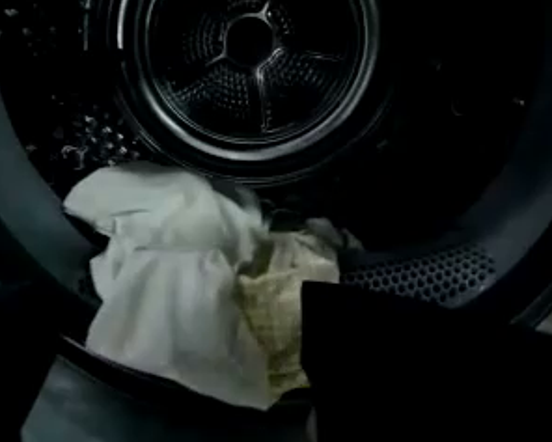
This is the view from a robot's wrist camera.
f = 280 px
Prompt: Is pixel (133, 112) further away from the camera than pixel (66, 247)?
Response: yes

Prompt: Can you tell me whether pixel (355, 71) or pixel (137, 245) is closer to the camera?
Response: pixel (137, 245)

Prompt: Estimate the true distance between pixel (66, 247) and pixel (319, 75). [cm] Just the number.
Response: 50.9

